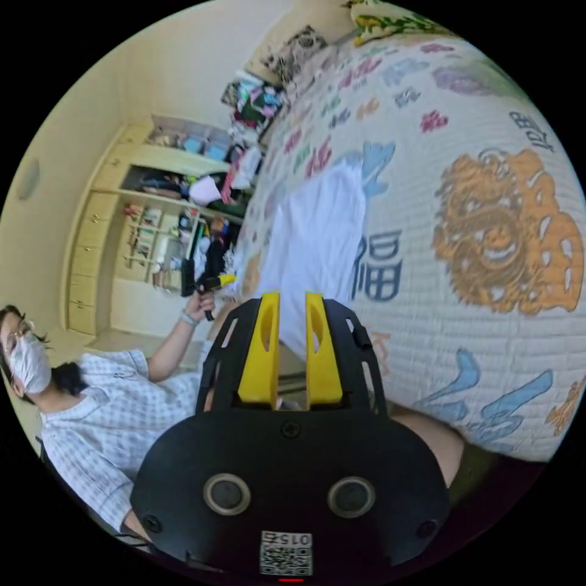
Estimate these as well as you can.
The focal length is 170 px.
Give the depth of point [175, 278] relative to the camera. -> 93.2 in.
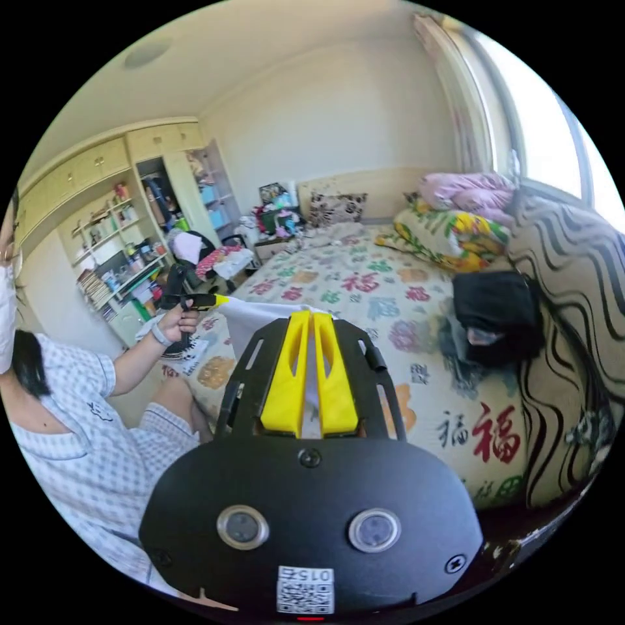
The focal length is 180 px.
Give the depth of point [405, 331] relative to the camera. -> 32.2 in.
